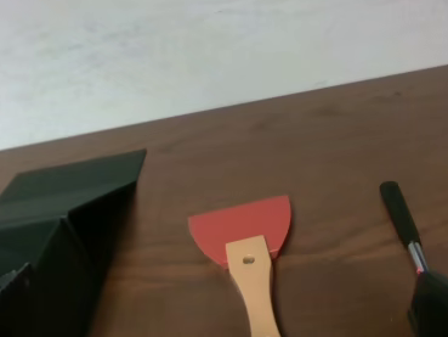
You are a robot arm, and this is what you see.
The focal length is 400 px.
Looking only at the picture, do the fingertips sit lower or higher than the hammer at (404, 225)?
lower
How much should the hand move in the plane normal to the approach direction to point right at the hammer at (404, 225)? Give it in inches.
right by 6 in, down by 4 in
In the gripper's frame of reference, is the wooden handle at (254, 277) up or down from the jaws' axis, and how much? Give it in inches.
down by 5 in
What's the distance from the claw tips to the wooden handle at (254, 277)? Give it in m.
approximately 0.21 m
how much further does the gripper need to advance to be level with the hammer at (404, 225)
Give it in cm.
approximately 20 cm
